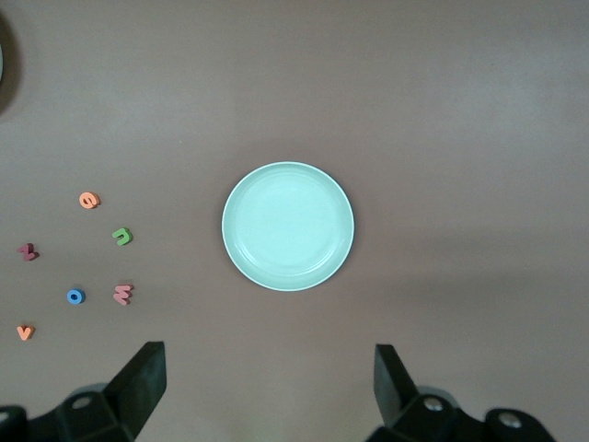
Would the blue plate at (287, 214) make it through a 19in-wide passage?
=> yes
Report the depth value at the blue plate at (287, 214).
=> approx. 55.3cm
